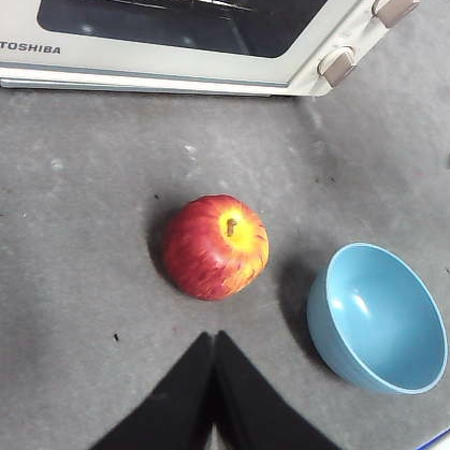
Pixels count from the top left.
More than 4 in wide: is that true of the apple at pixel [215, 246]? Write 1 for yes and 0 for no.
0
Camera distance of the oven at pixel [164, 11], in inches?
13.8 in
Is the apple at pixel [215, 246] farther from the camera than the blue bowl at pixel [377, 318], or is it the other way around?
the blue bowl
